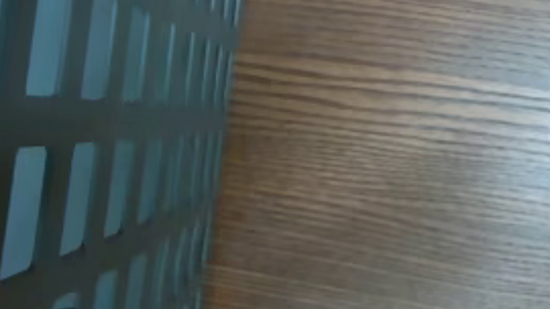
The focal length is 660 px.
[INFO] the spot at (86, 226)-the spot at (463, 226) closer to camera: The spot at (86, 226)
[INFO] Distance (the spot at (386, 253), the spot at (86, 226)): 7.7 inches
[INFO] real distance the spot at (331, 232) to the spot at (302, 263): 0.8 inches
[INFO] the spot at (314, 283) / the spot at (463, 226) distance: 3.2 inches
